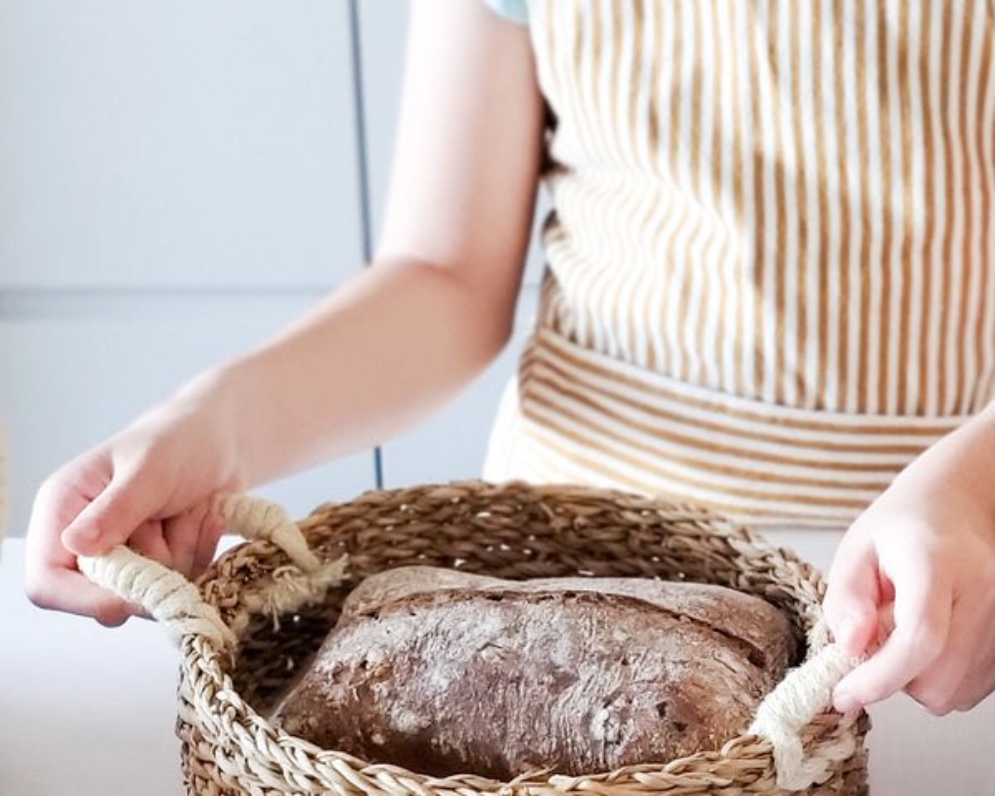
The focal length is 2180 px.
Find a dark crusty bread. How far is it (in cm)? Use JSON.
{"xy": [536, 672], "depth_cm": 99.9}
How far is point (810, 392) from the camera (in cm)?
146.3
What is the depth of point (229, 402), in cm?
126.4
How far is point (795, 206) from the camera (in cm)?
142.9
